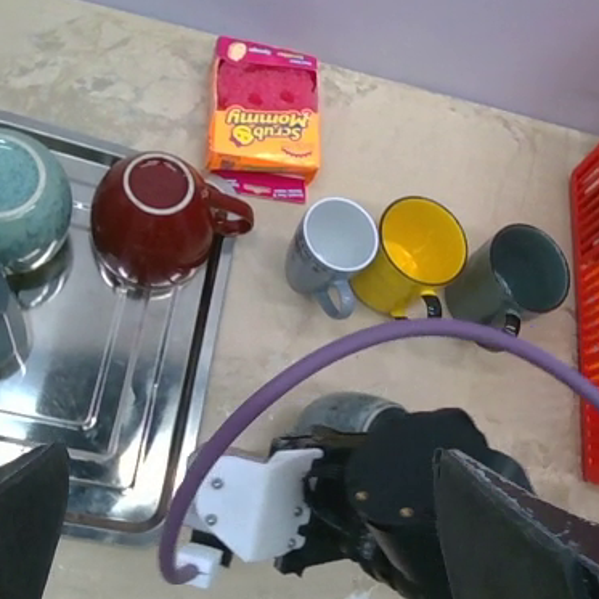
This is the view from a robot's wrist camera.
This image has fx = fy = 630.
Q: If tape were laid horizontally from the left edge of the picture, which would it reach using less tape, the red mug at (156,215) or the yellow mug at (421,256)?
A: the red mug
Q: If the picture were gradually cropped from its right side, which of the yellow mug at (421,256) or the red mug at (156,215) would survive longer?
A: the red mug
